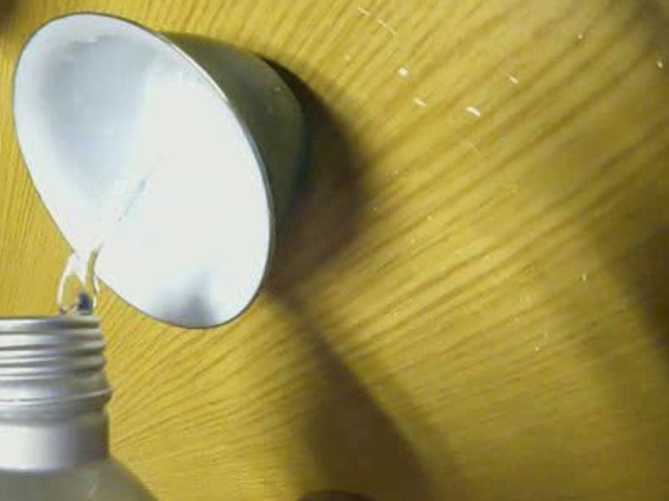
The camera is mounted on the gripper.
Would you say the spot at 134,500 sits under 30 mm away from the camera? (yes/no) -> No.
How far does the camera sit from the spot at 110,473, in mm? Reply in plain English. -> From where the picture was taken, the spot at 110,473 is about 86 mm away.
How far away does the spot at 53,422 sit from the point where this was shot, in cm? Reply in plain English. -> The spot at 53,422 sits 7.9 cm from the camera.
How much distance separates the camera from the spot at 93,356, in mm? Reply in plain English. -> The camera sees the spot at 93,356 at a depth of 90 mm.
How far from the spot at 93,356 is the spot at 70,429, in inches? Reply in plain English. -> The actual distance between the spot at 70,429 and the spot at 93,356 is close to 0.6 in.
